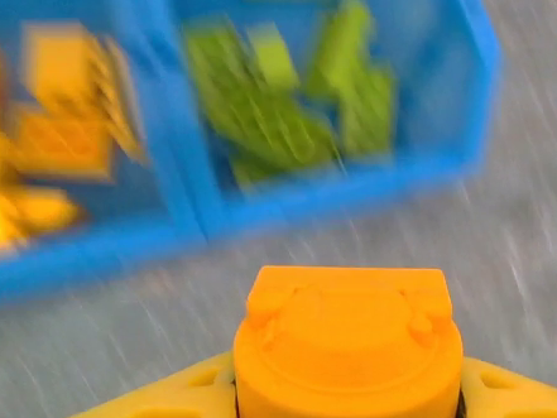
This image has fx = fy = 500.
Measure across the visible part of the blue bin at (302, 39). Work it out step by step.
Actual span ≈ 14.8 cm
Edge pixels: (165, 69), (480, 2)
Span in the image = √((480 - 165)² + (69 - 2)²) = 322 px
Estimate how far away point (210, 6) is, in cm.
33.7
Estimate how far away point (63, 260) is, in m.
0.231
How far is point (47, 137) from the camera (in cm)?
27.4
